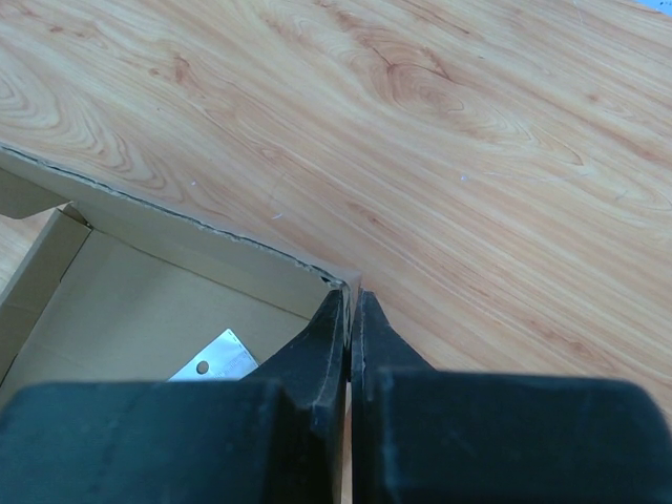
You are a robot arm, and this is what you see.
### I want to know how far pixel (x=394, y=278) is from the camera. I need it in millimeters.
Approximately 281mm.

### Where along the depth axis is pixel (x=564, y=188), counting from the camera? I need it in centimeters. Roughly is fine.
29cm or so.

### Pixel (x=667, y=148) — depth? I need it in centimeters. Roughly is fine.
Around 30cm.

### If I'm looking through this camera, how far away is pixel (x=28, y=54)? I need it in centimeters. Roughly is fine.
Approximately 35cm.

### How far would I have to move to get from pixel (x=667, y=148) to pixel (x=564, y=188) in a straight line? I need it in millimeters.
My estimate is 79mm.

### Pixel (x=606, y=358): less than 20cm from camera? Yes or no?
no

